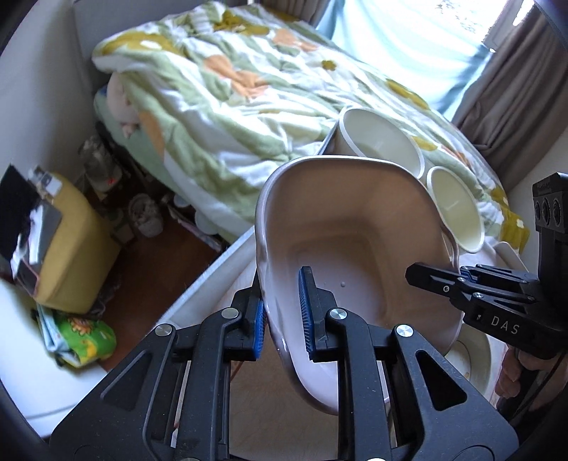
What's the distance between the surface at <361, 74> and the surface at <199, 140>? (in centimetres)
I'd say 76.8 cm.
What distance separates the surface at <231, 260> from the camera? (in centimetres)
14.6 cm or so.
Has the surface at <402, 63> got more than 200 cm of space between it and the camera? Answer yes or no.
no
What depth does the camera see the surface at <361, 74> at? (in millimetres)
767 mm or so.
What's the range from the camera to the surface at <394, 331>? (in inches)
About 2.6 in.
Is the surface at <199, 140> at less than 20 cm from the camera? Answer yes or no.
no
